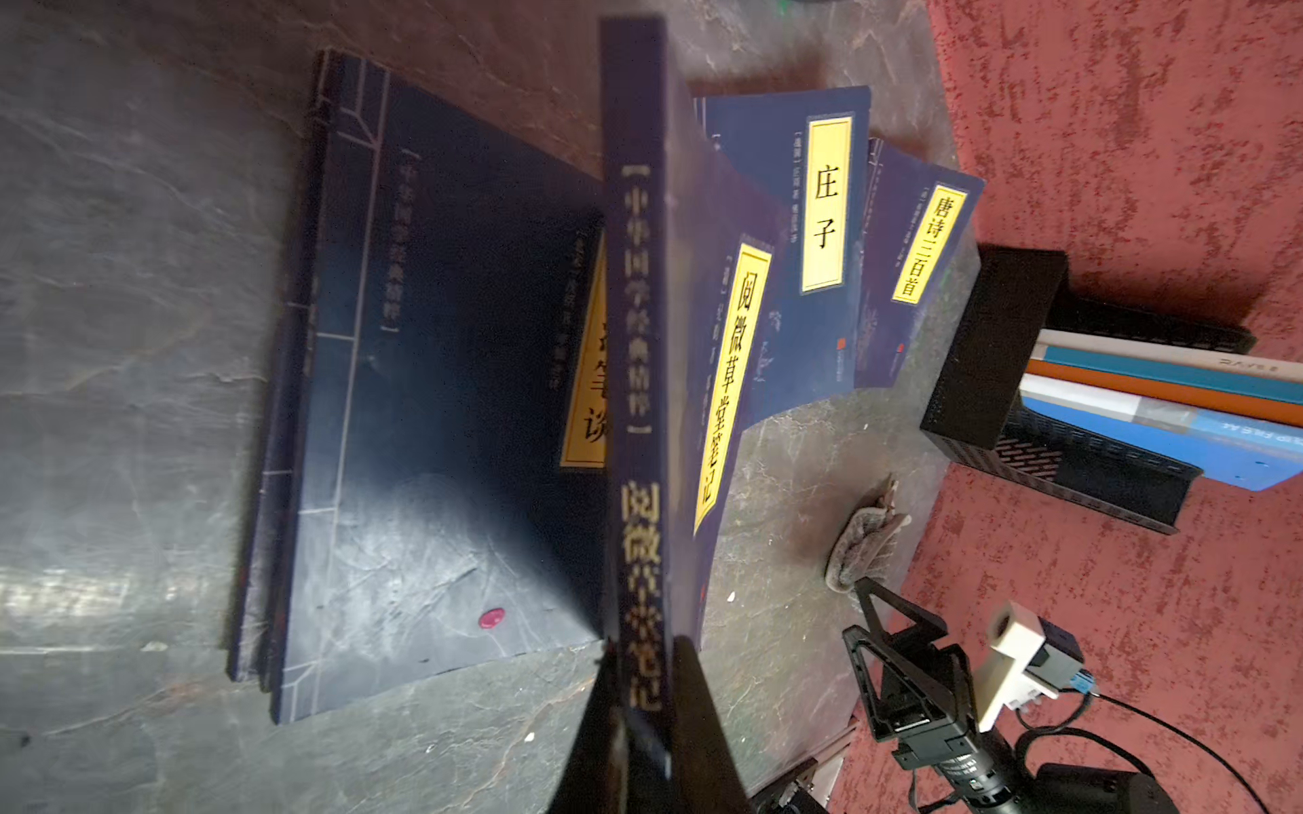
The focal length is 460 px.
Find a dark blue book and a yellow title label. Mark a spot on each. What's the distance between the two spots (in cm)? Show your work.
Dark blue book: pixel (441, 547), depth ~ 16.5 cm
Yellow title label: pixel (947, 199), depth ~ 39.2 cm
Offset in the image plane ~ 39.6 cm
Depth offset = 39.2 - 16.5 = 22.7 cm
Distance = sqrt(offset in the image plane**2 + depth offset**2) = sqrt(39.6**2 + 22.7**2) = 45.6 cm
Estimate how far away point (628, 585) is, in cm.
7.1
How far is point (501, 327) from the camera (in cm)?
16.0
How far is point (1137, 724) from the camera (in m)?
0.653
